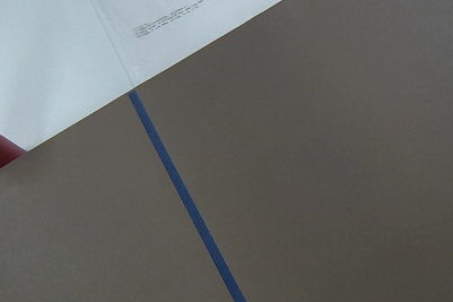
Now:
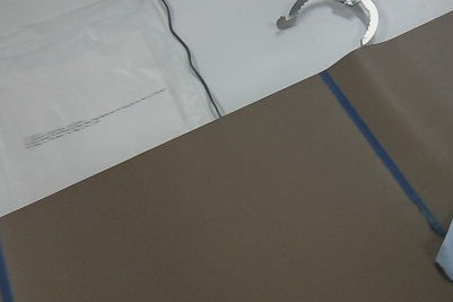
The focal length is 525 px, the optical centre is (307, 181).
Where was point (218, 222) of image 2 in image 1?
[338, 68]
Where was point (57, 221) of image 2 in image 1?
[188, 83]
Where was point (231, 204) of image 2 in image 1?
[347, 51]
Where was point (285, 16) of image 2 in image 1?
out of view
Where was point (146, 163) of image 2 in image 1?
[261, 24]
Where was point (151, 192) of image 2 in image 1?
[271, 50]
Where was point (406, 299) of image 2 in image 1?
out of view
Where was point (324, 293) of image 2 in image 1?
[449, 120]
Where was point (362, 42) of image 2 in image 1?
out of view
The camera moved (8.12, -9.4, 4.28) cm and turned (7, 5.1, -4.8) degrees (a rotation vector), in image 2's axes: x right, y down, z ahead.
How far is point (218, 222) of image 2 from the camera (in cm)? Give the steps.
Match in image 1: (338, 68)
Lens distortion: small
With the camera's turn undone = (338, 68) rotated by (-7, -5.1, 4.8) degrees = (298, 135)
Shift in y = 135 - 222 = -87 px
Pixels from centre = 135 - 181 = -46 px
Depth = (focal length * move down - pixels from centre * move ahead) / shift = (525 * (-9.4) - (-46) * 4.28) / (-87) = (-4935 - (-196.88)) / (-87) = -4738.12 / (-87) = 54.5 cm
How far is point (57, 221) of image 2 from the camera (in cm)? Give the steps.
Match in image 1: (188, 83)
Lens distortion: small
With the camera's turn undone = (188, 83) rotated by (-7, -5.1, 4.8) degrees = (146, 135)
Shift in x = 146 - 57 = 89 px
Pixels from centre = 146 - 307 = -161 px
Depth = (focal length * move right - pixels from centre * move ahead) / shift = (525 * 8.12 - (-161) * 4.28) / 89 = (4263 - (-689.08)) / 89 = 4952.08 / 89 = 55.6 cm
